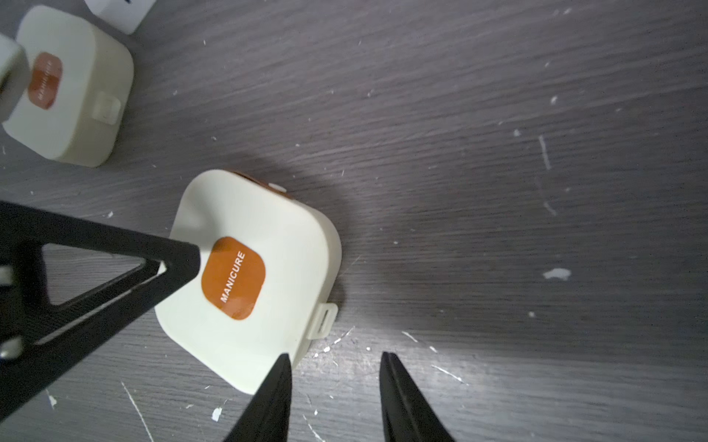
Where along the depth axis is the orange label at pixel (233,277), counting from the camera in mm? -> roughly 139 mm
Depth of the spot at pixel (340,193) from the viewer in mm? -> roughly 155 mm
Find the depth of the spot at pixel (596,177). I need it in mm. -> roughly 119 mm
